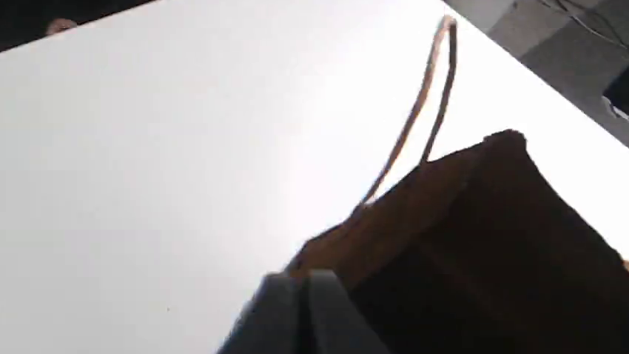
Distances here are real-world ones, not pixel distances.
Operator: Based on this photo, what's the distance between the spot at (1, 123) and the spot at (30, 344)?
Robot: Around 21.0 cm.
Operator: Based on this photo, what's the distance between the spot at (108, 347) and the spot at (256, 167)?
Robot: Around 21.9 cm.
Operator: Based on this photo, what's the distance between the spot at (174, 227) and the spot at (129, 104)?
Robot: Around 14.5 cm.
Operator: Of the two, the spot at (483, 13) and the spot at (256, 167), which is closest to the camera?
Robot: The spot at (256, 167).
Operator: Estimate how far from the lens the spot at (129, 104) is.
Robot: Around 63.6 cm.
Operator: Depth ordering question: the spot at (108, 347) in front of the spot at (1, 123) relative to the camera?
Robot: Yes.
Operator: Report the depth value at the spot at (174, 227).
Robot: Around 56.7 cm.
